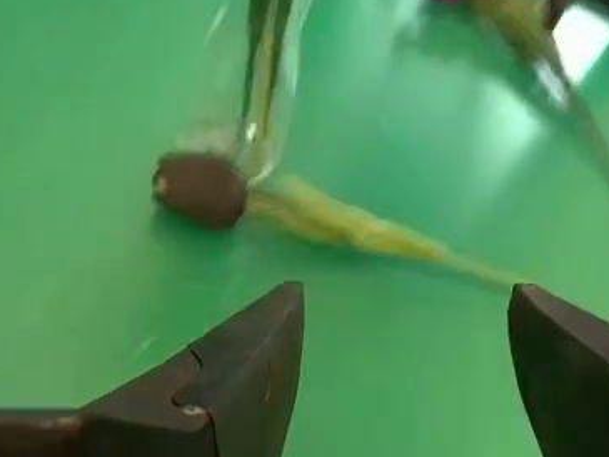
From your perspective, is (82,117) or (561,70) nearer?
(82,117)

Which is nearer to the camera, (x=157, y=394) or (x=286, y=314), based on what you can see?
(x=157, y=394)

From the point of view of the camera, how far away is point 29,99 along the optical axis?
29.7 cm

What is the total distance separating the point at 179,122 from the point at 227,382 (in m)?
0.273

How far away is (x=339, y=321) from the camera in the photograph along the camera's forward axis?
28.0 cm

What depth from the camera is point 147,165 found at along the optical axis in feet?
0.972

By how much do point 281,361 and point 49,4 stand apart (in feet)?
1.104

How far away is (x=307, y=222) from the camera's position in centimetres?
28.9

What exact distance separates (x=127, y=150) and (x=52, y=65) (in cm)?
7.1

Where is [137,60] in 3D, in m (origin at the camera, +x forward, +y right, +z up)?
(0.334, -0.101, 0.102)

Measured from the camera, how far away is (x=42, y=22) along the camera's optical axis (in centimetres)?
32.8

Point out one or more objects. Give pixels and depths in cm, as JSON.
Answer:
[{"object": "dark tulip bud", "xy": [199, 189], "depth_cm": 26.6}]

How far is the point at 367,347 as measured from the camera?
277mm

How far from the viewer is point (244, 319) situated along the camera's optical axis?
86 mm

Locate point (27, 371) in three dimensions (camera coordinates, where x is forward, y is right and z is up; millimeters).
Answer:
(228, -112, -58)

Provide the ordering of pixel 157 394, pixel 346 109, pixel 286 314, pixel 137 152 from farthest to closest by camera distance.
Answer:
pixel 346 109 > pixel 137 152 > pixel 286 314 > pixel 157 394

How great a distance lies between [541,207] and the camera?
1.223 feet

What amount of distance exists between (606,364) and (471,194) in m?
0.301
